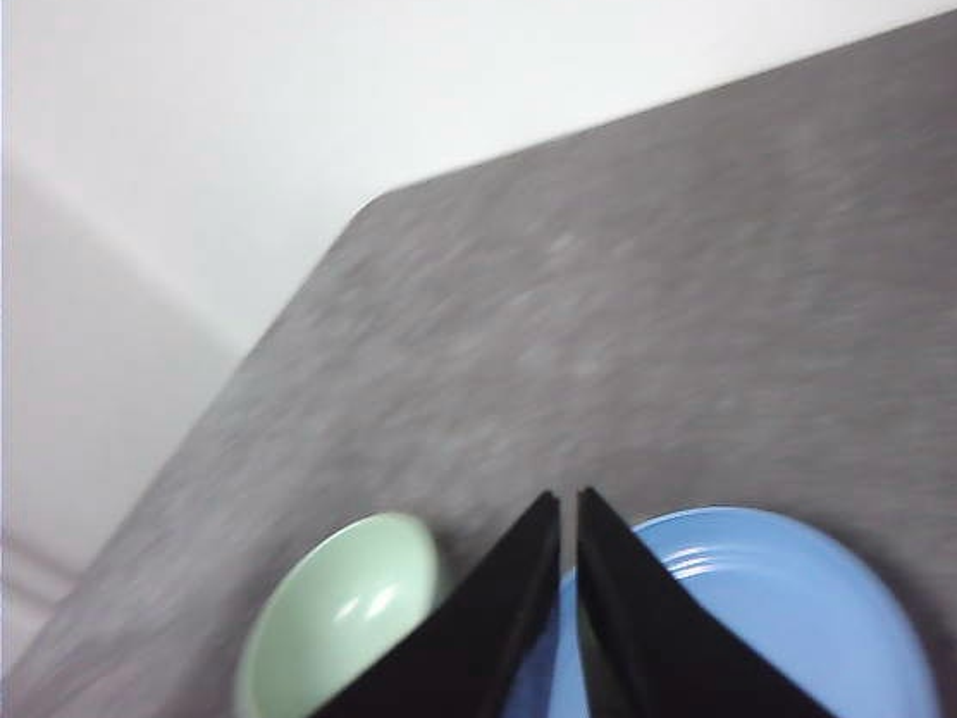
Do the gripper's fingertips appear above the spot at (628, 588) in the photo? yes
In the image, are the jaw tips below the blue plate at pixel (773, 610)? no
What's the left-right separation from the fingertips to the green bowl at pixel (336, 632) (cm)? left 14.5 centimeters
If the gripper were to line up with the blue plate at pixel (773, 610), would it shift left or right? right
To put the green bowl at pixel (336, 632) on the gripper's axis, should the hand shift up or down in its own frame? down
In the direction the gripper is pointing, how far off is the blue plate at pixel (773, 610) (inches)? around 7.4 inches
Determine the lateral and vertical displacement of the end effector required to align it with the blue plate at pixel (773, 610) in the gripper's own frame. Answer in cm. right 9.7 centimeters / down 18.3 centimeters
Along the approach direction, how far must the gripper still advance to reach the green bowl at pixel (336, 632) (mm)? around 287 millimeters
